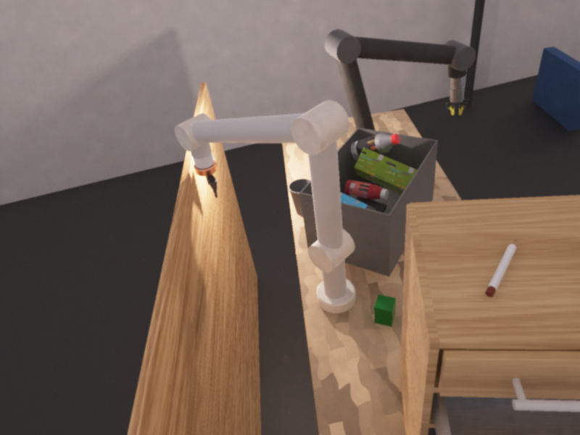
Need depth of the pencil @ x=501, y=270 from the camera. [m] Seen from the camera, the pencil @ x=501, y=270 lies at a depth of 0.56 meters.
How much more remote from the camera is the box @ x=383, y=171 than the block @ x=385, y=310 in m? In this image, the box @ x=383, y=171 is behind the block @ x=385, y=310 by roughly 0.24 meters.
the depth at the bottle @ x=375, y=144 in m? The bottle @ x=375, y=144 is at a depth of 1.33 meters.
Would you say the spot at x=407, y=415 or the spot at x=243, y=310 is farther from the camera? Of the spot at x=407, y=415 and the spot at x=243, y=310, the one sitting further away is the spot at x=243, y=310.
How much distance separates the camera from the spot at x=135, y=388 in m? The spot at x=135, y=388 is at a depth of 2.12 meters.
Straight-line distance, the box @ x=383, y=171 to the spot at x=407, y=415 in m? distance from the box @ x=383, y=171 to the spot at x=407, y=415 is roughly 0.70 meters
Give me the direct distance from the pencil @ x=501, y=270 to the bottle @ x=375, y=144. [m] As the crow flies, the pencil @ x=501, y=270 to the bottle @ x=375, y=144 is 0.83 meters.
